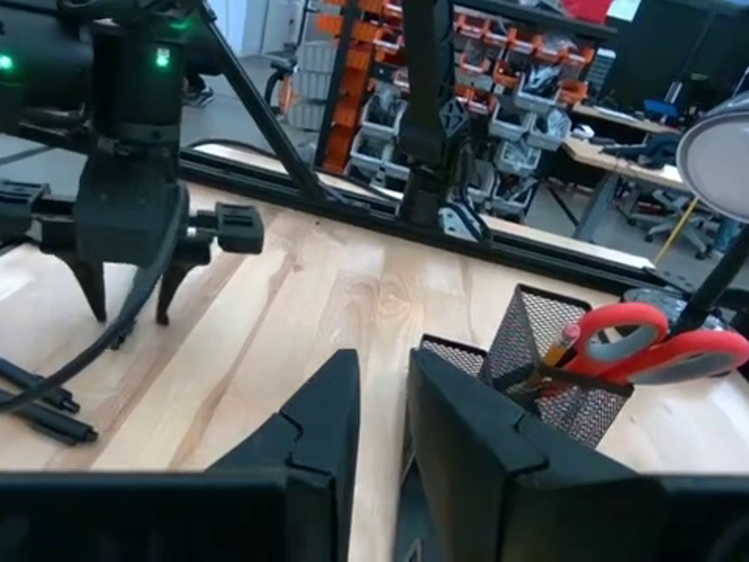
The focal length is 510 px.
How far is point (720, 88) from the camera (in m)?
3.45
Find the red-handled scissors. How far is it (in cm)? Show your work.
Location: (651, 359)
Edge pixels: (580, 330), (729, 369)
Size in the image = √((729 - 580)² + (369 - 330)²) = 154 px
Real size ≈ 6.5 cm
Depth = focal length · real size / size in the image = 510 · 6.5 / 154 = 21.5 cm
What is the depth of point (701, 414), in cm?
44.6
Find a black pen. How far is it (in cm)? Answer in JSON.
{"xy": [71, 431], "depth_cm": 28.3}
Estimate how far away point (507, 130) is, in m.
2.00
